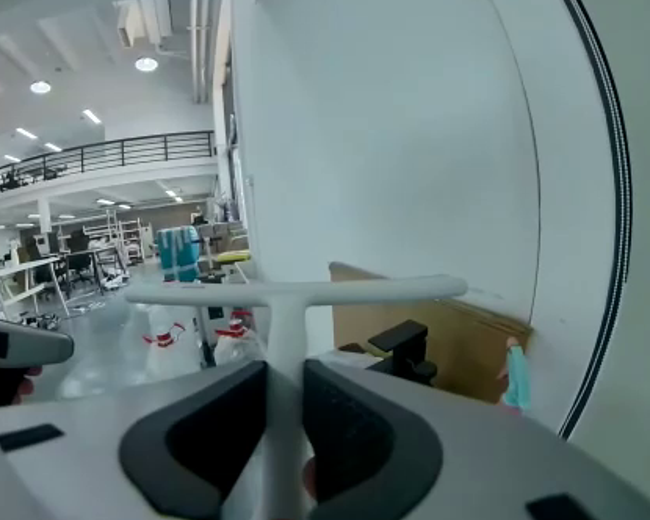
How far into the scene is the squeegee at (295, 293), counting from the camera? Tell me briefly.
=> The depth of the squeegee at (295, 293) is 134 mm.
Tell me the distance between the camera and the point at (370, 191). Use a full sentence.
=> The estimated depth of the point at (370, 191) from the camera is 595 mm.
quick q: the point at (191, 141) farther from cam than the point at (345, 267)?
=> Yes
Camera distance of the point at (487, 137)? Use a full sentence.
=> The distance between the camera and the point at (487, 137) comes out to 311 mm.
